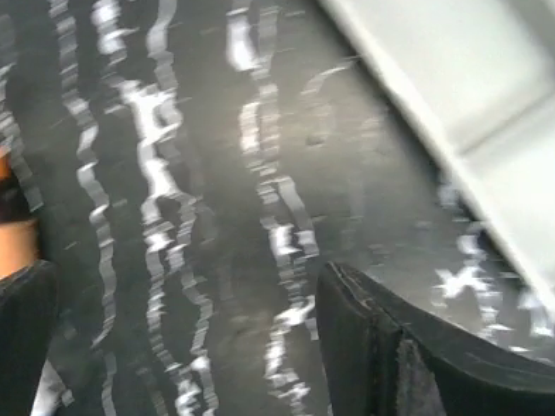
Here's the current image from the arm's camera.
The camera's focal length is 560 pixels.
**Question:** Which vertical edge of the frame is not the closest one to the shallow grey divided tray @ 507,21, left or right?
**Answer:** left

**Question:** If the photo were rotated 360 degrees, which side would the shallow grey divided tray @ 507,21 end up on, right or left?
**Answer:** right

